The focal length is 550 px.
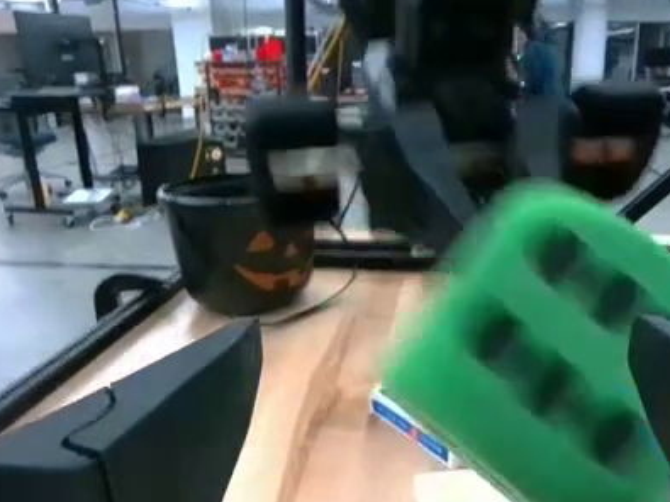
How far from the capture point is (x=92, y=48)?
433.3 cm

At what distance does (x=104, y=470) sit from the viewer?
0.212ft

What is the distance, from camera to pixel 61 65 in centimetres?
417.4

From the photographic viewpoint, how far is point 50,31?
161.54 inches

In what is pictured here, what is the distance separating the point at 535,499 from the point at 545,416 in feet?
0.069

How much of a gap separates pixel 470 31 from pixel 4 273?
3584mm

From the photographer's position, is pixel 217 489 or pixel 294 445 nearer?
pixel 217 489

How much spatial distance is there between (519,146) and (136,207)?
436.7cm

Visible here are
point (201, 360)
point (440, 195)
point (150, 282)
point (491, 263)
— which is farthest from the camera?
point (150, 282)

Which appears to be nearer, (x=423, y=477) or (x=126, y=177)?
(x=423, y=477)

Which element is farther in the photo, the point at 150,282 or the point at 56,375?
the point at 150,282

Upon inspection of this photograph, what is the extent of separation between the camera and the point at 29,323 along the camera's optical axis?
264.0cm

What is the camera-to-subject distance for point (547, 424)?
0.137m

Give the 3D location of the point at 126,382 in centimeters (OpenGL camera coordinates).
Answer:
(-2.9, -1.8, -8.1)

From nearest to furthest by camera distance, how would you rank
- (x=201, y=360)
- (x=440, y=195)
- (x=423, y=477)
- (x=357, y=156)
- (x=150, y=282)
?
(x=201, y=360) → (x=440, y=195) → (x=357, y=156) → (x=423, y=477) → (x=150, y=282)

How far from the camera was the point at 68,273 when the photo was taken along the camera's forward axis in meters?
3.218

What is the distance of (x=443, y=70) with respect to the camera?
0.798 ft

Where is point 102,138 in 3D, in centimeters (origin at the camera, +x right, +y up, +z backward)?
(-198.8, 98.0, -499.1)

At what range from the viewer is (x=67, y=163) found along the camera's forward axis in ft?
16.823

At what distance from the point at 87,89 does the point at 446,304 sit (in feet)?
14.629

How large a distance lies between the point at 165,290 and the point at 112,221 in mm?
3778

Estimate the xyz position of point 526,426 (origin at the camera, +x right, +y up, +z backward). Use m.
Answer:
(0.050, -0.046, -0.139)

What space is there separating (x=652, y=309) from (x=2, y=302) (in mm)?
3252
